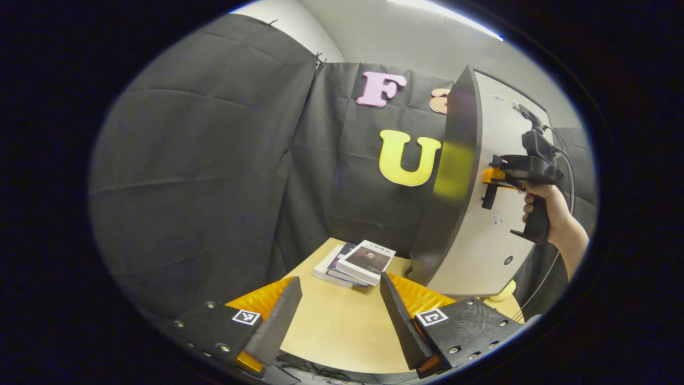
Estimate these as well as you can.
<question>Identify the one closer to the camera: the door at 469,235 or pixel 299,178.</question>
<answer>door at 469,235</answer>
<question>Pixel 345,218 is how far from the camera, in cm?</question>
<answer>98.7</answer>
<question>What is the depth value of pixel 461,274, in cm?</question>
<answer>36.8</answer>
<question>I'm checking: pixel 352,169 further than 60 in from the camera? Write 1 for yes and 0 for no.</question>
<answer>0</answer>
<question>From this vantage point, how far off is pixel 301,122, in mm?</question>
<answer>975</answer>
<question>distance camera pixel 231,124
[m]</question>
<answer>0.597</answer>
